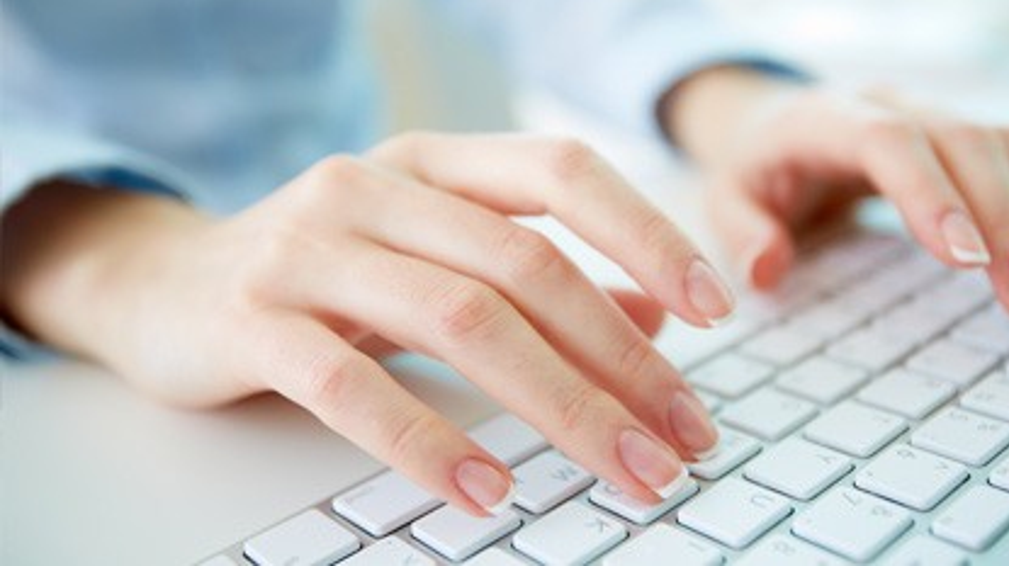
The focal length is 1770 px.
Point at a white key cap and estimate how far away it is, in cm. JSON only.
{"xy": [735, 513], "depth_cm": 27.4}
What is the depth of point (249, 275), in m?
0.314
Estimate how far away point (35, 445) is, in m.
0.317
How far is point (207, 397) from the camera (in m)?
0.321
